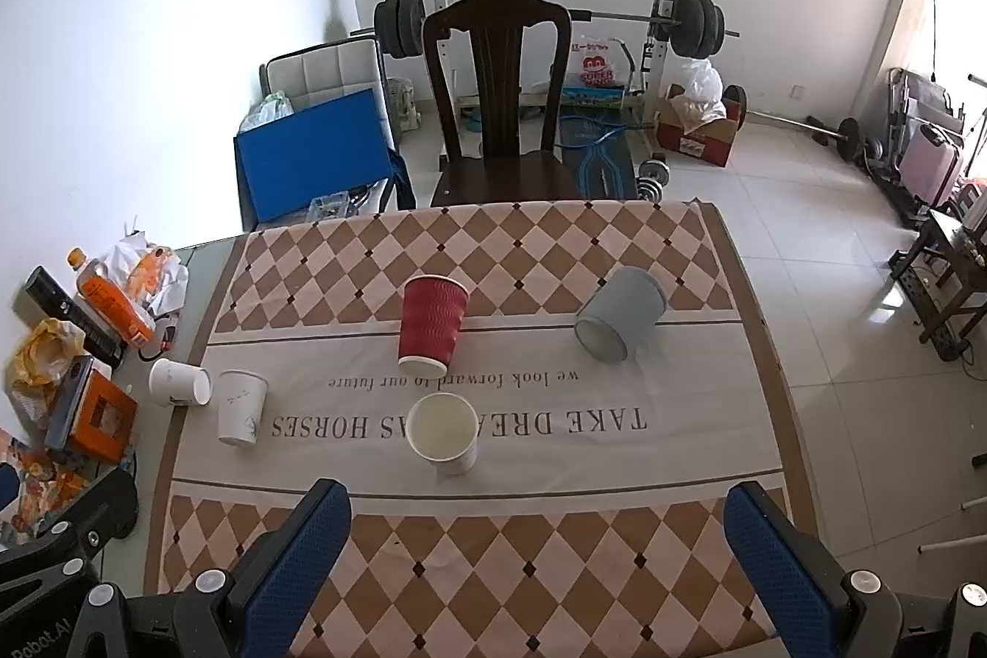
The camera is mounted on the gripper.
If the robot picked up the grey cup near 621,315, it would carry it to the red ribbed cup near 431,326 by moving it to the left in the frame.
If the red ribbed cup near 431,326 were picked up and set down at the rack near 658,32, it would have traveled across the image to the right.
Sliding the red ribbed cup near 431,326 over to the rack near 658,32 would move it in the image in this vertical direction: up.
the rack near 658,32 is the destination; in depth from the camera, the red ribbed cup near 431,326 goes farther
